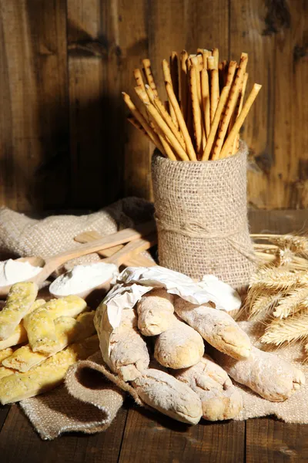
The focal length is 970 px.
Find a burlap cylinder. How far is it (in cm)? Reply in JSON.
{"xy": [204, 217], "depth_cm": 113.7}
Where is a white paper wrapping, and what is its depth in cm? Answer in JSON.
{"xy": [150, 281], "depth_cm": 102.7}
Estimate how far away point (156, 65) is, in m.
1.387
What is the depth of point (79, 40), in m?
1.382
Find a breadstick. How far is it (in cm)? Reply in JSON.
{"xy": [230, 106], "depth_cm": 109.7}
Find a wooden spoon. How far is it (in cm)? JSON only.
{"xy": [118, 262], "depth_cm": 119.3}
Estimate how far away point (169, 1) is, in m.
1.355
